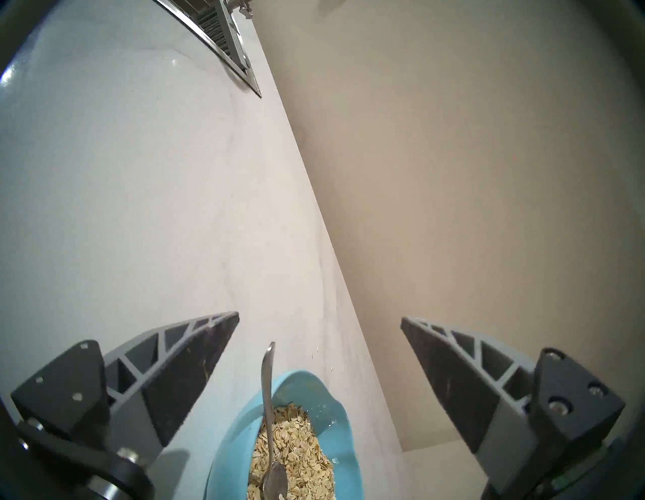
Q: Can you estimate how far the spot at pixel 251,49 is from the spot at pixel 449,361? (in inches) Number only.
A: 32.7
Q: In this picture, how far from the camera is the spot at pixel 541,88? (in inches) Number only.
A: 28.7
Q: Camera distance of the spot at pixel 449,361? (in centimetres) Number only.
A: 7.4
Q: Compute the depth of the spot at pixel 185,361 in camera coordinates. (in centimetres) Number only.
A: 7.2
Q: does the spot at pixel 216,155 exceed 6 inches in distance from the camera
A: yep
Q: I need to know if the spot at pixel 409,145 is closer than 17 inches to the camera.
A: nope
